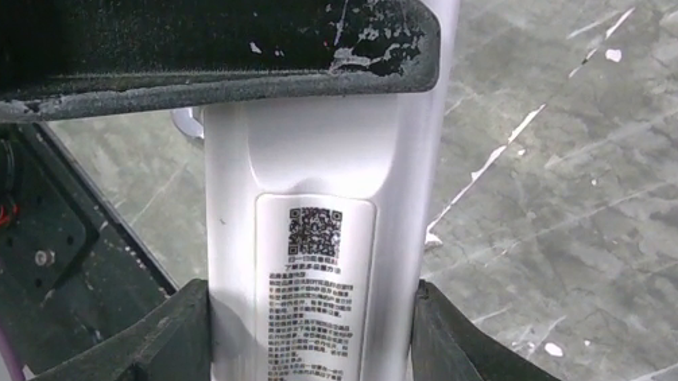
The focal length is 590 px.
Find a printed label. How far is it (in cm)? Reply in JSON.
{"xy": [314, 228], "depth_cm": 11.8}
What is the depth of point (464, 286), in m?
0.297
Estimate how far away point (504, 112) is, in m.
0.292
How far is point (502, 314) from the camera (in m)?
0.289
